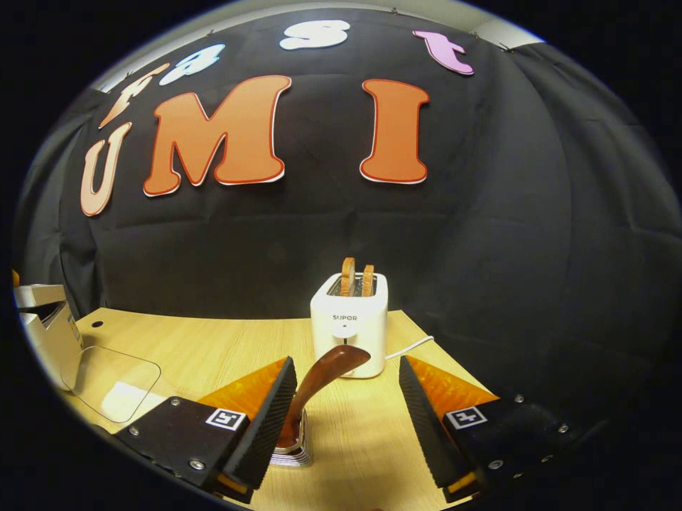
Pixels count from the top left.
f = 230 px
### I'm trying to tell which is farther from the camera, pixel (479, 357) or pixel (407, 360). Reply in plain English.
Pixel (479, 357) is more distant.

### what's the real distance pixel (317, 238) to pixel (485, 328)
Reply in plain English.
Close to 484 millimeters.

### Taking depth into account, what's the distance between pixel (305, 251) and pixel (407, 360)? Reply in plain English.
Best guess: 402 millimeters.

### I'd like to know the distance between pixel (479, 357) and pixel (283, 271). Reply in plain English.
My estimate is 567 millimeters.

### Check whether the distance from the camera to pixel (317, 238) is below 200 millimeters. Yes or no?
No

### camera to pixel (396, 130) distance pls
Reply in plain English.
426 millimeters or so.

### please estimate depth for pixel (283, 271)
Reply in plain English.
The camera is 513 millimeters from pixel (283, 271).

